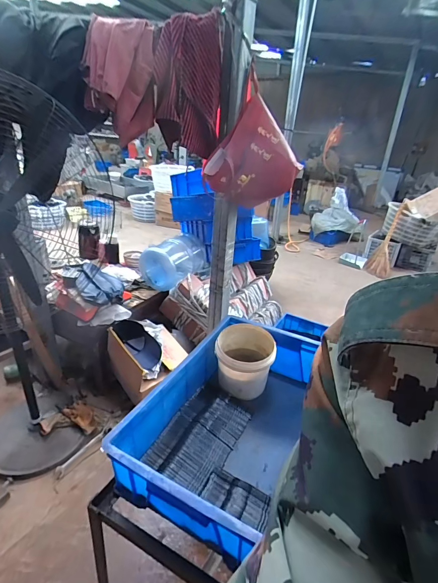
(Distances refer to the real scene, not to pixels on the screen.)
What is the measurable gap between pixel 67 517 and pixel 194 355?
93.4 cm

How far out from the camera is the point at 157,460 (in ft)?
2.322

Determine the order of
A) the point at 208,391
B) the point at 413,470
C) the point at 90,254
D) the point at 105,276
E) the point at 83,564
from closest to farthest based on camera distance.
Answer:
the point at 413,470 < the point at 208,391 < the point at 83,564 < the point at 105,276 < the point at 90,254

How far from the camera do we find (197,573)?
1.776 ft

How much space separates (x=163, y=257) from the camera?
1932mm

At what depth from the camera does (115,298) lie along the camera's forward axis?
1.603m

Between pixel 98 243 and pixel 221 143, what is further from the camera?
pixel 98 243

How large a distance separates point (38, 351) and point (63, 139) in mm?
1071

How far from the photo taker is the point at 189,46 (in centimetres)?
113.2

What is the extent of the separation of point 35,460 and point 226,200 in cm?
140.7

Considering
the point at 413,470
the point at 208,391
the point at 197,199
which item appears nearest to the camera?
the point at 413,470

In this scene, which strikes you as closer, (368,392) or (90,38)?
(368,392)

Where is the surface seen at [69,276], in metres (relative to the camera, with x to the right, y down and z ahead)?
(-0.775, -0.079, 1.652)

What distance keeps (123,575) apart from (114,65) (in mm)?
1729

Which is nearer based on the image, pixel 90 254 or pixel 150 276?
pixel 150 276

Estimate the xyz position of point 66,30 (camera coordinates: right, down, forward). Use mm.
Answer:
(-514, -881, 1078)

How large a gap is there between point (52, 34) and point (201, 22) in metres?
0.518

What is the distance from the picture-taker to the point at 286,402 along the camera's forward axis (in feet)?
2.853

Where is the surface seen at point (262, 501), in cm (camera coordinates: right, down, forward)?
(8.4, 41.3, 62.7)

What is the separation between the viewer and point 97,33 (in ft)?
3.676

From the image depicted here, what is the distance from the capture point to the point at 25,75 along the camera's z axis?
45.13 inches

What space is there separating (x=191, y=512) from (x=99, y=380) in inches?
60.60

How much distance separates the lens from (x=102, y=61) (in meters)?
1.109
